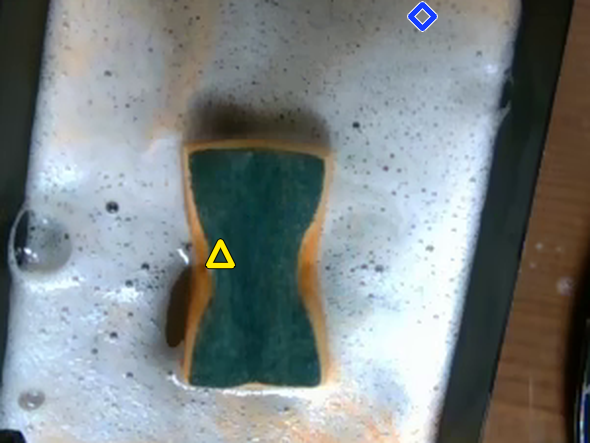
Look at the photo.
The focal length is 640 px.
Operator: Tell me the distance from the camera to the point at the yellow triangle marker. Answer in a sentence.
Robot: I'd say 22.7 cm.
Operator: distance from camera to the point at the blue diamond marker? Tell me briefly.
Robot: Around 24.7 cm.
